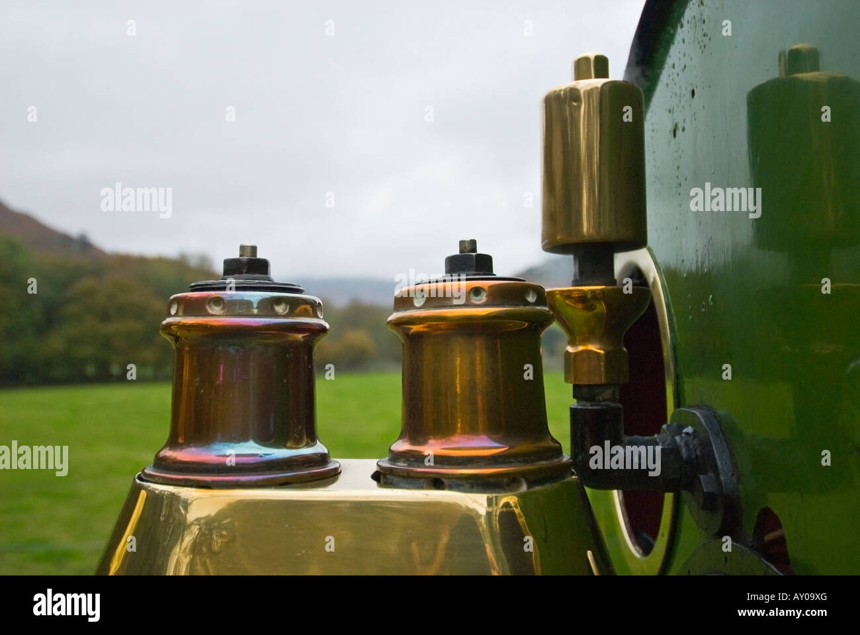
Input: How far into the scene is the copper colored valve dome seen at <472, 382>, counting from the camera?
Output: It's about 21.1 inches away.
Input: Depth of pixel <530, 385> from the viewer?
Output: I'd estimate 21.6 inches.
Input: Work out how far pixel <780, 186> is from the camera's viewpoint.
Output: Roughly 21.5 inches from the viewpoint.
Input: What's the camera depth reading for pixel <578, 105>?
Output: About 23.4 inches from the camera.
Input: Guess how far pixel <296, 478> is from the lens.
Output: 21.5 inches, roughly.
Input: Report the point-to-point distance between the copper colored valve dome seen at <472, 382> and pixel <530, 385>.
Output: Roughly 1.4 inches in a straight line.
Input: Q: distance between pixel <780, 186> and pixel <578, 105>?
Output: That's roughly 5.0 inches.
